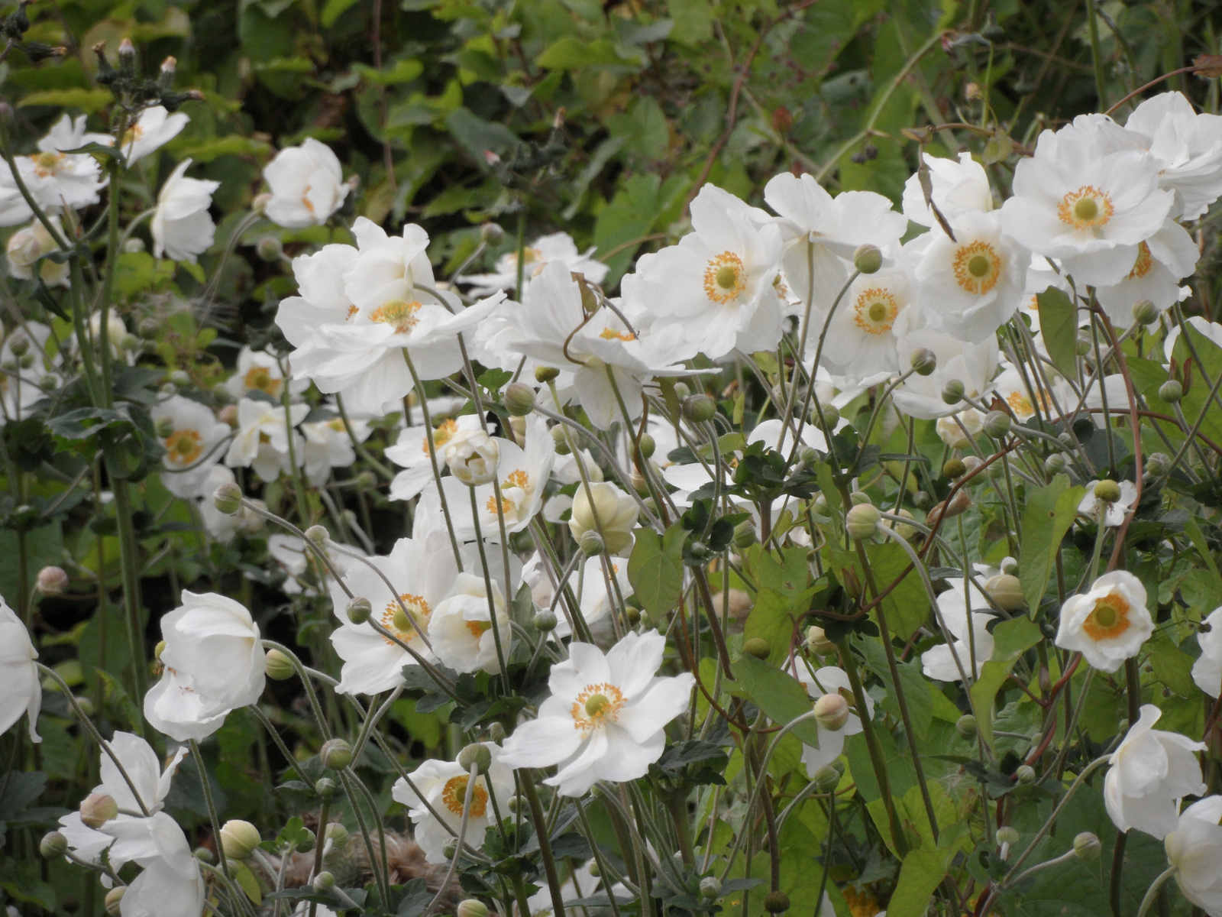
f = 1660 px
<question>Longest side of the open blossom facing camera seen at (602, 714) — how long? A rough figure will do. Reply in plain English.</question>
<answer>Physically, the open blossom facing camera seen at (602, 714) is about 7 centimetres in length.</answer>
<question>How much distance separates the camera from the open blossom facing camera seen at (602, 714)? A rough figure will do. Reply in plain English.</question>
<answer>The open blossom facing camera seen at (602, 714) lies at roughly 59 centimetres from the camera.</answer>
